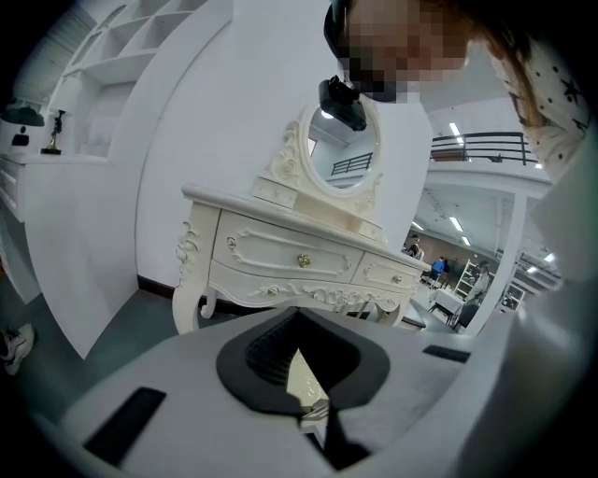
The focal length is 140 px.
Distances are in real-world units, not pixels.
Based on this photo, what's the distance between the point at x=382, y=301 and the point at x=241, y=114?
40.5 inches.
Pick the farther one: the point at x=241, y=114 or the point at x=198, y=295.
The point at x=241, y=114.
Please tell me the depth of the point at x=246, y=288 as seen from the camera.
12.0 inches.
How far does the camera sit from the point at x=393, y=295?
19.2 inches.
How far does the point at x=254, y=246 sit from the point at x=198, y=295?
7.8 inches.
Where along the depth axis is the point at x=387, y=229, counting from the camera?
36.3 inches.
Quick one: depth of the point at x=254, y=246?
11.0 inches.
